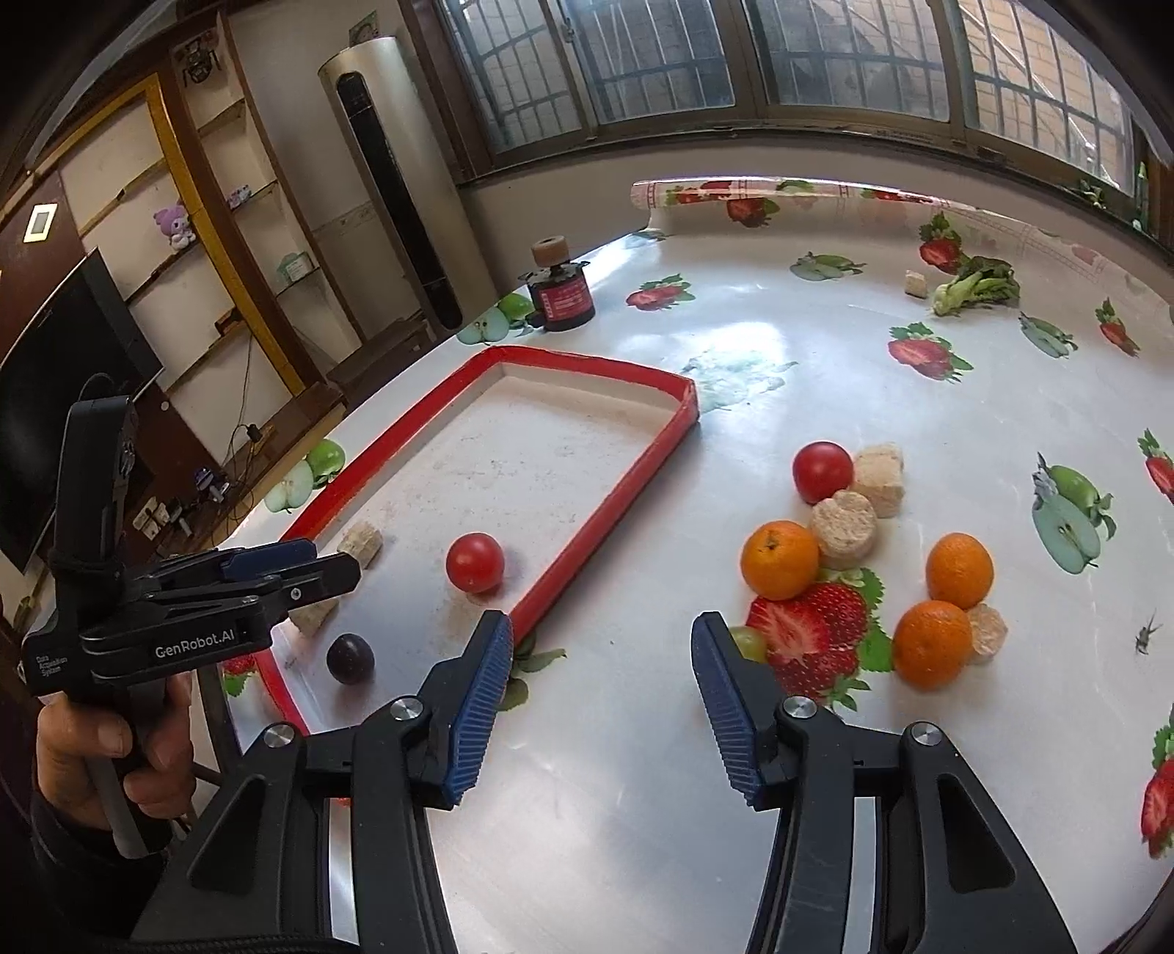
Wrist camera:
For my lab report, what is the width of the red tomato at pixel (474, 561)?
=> Roughly 3.1 centimetres.
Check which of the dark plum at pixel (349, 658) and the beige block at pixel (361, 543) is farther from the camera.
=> The beige block.
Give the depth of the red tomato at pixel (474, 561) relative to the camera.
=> Roughly 22.0 centimetres.
